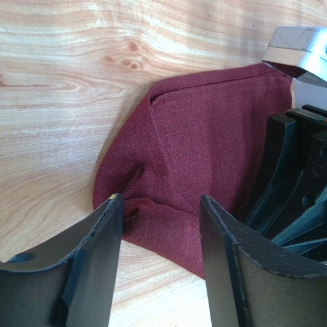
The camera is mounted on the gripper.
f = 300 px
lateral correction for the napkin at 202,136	right
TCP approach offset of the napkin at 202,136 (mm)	76
